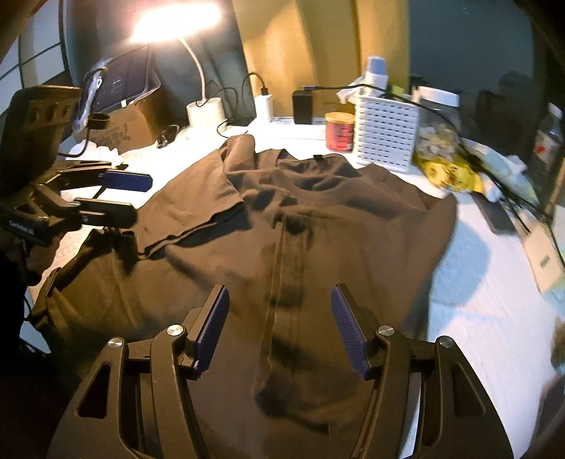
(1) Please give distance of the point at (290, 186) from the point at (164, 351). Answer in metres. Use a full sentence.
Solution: The real-world distance between the point at (290, 186) and the point at (164, 351) is approximately 0.244 m.
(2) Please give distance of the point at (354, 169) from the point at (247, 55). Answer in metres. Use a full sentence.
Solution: The real-world distance between the point at (354, 169) and the point at (247, 55) is approximately 0.335 m.
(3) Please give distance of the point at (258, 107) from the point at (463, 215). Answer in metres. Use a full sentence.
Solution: The real-world distance between the point at (258, 107) and the point at (463, 215) is approximately 0.416 m.
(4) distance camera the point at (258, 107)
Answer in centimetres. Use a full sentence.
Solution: The range from the camera to the point at (258, 107) is 39.5 cm.
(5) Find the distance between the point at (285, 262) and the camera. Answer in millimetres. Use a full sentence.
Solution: The point at (285, 262) has a depth from the camera of 201 mm.
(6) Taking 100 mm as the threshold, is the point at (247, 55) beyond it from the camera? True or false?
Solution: true
